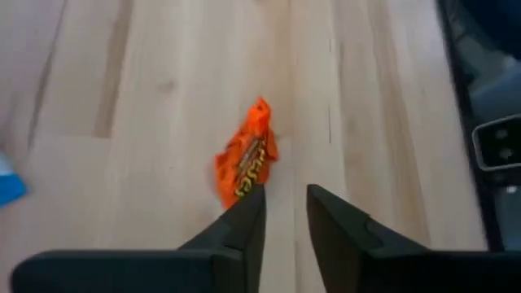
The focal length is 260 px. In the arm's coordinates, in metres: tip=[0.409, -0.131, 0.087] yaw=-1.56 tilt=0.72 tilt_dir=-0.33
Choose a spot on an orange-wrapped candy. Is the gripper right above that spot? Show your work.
Orange-wrapped candy: at (248, 155)
Going straight down, the gripper lands at: (243, 212)
Offset right in the picture ≈ -0.004 m
Offset up in the picture ≈ 0.034 m
Picture right, in the arm's axes = (cos(yaw), sin(yaw)) = (cos(-1.56), sin(-1.56)) = (0.011, -1.000)
Picture up, in the arm's axes = (-sin(yaw), cos(yaw)) = (1.000, 0.011)
Move = offset right × picture right + offset up × picture up = -0.004 × (0.011, -1.000) + 0.034 × (1.000, 0.011) = (0.034, 0.004) m
Goal = tip + move = (0.409, -0.131) + (0.034, 0.004) = (0.443, -0.127) m
Length of the move = √(0.034² + 0.004²) = 0.034 m
Lined up (within 0.02 m)? 0.034 ≥ 0.02, so no
